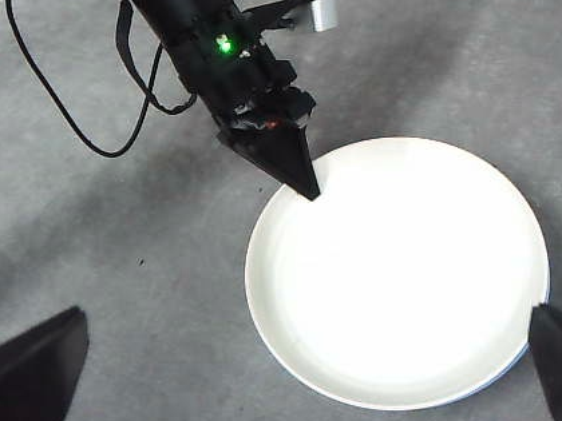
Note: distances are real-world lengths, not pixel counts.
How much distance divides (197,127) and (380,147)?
0.206 metres

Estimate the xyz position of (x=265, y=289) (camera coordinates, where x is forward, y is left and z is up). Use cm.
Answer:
(46.5, 1.2, -6.0)

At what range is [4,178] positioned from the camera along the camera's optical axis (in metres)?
0.646

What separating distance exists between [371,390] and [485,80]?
301 millimetres

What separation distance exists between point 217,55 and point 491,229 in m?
0.235

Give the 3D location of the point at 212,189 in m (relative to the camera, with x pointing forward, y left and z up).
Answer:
(0.559, 0.063, 0.020)

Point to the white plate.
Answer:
(398, 270)

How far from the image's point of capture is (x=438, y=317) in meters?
0.427

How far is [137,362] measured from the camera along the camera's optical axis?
484 millimetres

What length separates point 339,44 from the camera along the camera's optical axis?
0.618 metres

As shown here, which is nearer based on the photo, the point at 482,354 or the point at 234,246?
the point at 482,354

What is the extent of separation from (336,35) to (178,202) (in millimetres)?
244

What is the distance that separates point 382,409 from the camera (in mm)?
411

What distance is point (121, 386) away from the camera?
47.8 centimetres

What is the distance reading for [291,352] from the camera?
0.430 meters

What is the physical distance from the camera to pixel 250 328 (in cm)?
47.2

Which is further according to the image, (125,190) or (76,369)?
(125,190)

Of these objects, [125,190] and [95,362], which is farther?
[125,190]
